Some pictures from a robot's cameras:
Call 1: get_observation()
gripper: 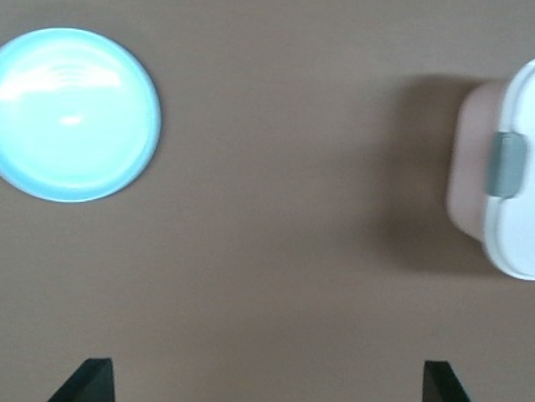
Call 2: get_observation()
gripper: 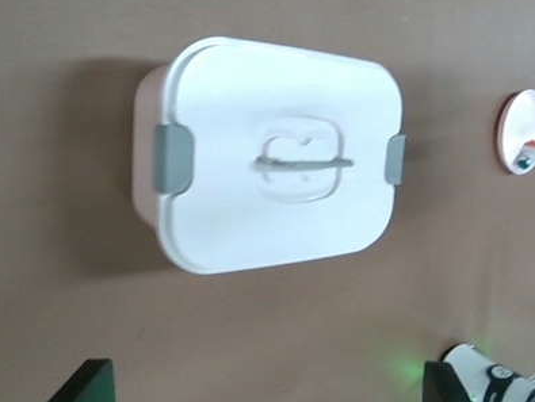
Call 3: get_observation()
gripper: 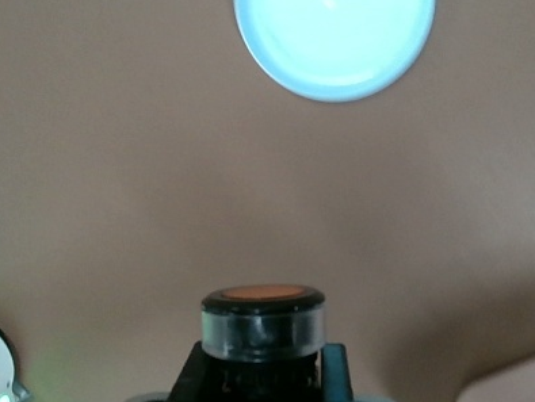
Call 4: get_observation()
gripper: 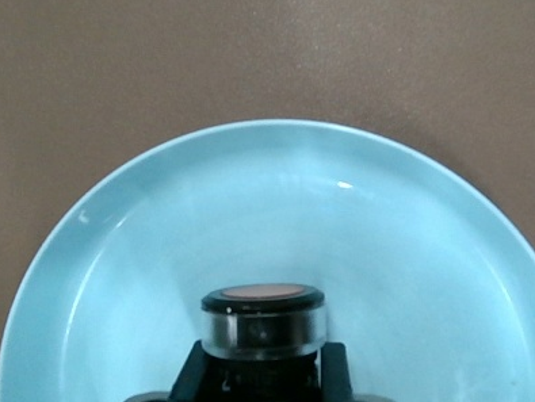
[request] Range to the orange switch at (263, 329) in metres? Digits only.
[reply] 0.137
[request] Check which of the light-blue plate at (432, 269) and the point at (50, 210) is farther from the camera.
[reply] point at (50, 210)
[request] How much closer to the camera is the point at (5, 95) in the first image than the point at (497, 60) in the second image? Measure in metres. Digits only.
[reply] 0.444
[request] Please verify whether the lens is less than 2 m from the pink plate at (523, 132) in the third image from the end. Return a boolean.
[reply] True
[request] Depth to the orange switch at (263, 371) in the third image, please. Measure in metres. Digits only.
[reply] 0.142
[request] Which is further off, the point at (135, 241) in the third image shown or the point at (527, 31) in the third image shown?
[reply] point at (135, 241) in the third image shown
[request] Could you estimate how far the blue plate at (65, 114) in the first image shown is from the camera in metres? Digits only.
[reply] 0.586
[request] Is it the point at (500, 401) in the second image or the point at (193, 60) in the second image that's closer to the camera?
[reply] point at (193, 60) in the second image
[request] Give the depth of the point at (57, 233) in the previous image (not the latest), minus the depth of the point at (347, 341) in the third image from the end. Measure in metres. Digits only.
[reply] -0.275
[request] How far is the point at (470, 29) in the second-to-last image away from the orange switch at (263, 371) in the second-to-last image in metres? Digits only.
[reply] 0.456
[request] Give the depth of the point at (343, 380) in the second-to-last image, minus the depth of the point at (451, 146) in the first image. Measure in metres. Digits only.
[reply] -0.521
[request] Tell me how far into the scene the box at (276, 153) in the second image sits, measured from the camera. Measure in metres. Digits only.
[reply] 0.562
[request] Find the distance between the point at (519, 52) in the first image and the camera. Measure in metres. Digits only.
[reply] 0.651
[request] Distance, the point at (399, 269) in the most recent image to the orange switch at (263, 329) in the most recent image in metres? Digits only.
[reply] 0.057
